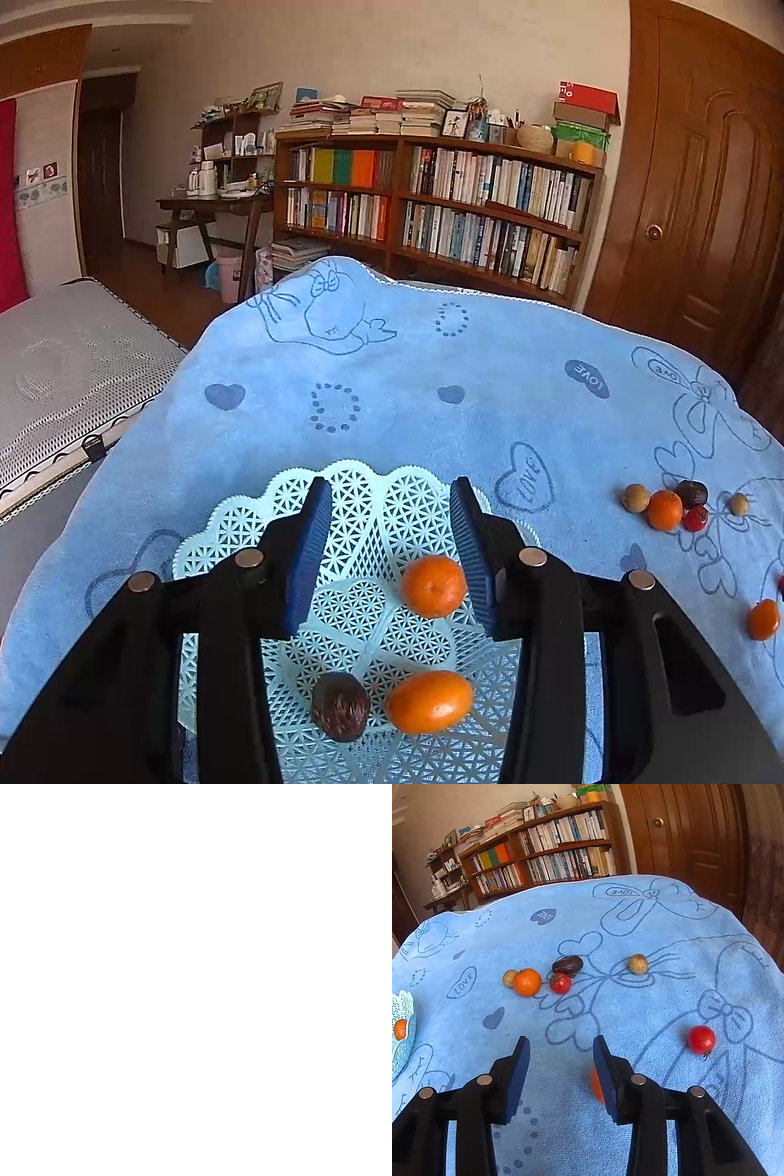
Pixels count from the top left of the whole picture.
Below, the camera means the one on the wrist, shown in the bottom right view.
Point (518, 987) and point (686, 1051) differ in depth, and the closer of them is point (686, 1051).
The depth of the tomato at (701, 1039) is six inches.
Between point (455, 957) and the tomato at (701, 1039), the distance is nineteen inches.
